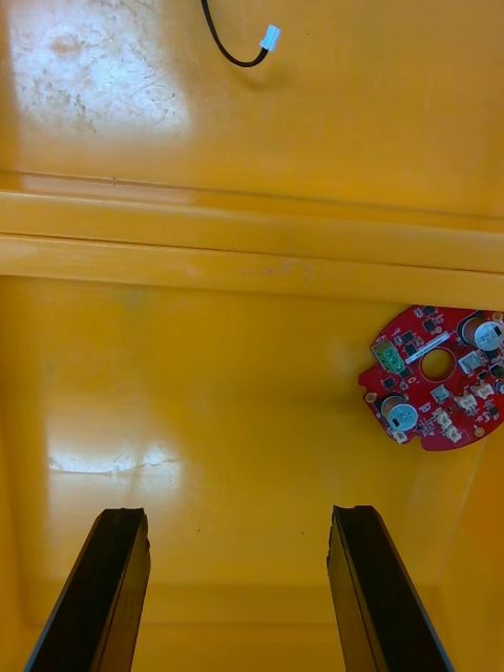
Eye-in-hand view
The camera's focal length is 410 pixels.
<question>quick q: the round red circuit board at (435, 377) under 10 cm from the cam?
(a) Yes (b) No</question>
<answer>(b) No</answer>
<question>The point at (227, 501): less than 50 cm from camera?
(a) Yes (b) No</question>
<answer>(a) Yes</answer>
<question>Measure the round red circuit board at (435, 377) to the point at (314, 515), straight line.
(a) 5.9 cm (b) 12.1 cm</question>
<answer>(b) 12.1 cm</answer>
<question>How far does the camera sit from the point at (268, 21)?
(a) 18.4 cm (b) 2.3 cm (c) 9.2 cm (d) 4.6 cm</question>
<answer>(a) 18.4 cm</answer>
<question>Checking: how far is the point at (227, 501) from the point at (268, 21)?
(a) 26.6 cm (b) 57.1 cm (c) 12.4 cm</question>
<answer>(a) 26.6 cm</answer>
